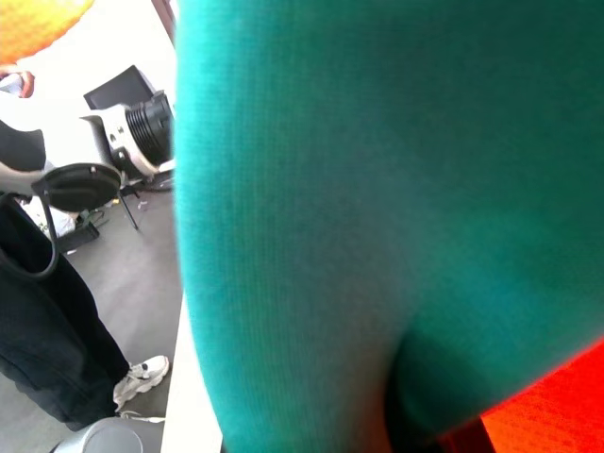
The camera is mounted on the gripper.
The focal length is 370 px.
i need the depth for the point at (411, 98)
About 4.6 centimetres from the camera.
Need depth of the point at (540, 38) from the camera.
I'd say 4.5 centimetres.
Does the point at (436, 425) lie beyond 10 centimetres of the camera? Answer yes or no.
no
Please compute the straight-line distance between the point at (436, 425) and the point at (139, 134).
approx 32.2 centimetres
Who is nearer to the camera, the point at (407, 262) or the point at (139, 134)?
Should be the point at (407, 262).
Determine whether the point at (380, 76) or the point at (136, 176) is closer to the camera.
I'd say the point at (380, 76).
